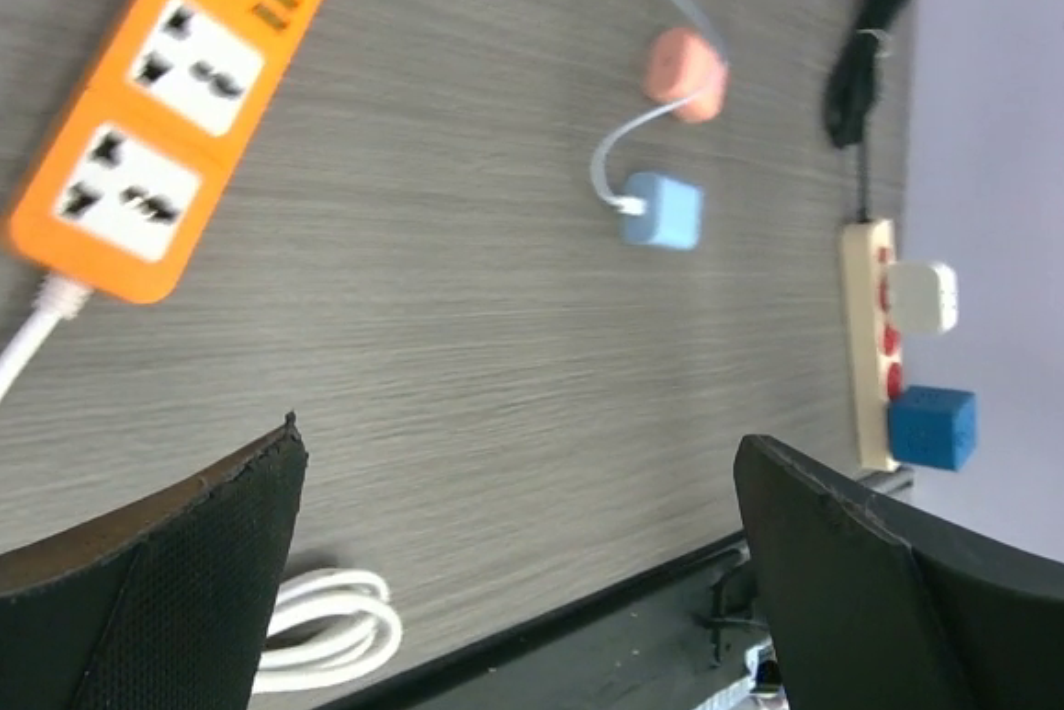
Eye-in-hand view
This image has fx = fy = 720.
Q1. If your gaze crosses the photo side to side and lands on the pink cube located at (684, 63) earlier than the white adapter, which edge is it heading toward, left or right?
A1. right

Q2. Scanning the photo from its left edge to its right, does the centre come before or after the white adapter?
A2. before

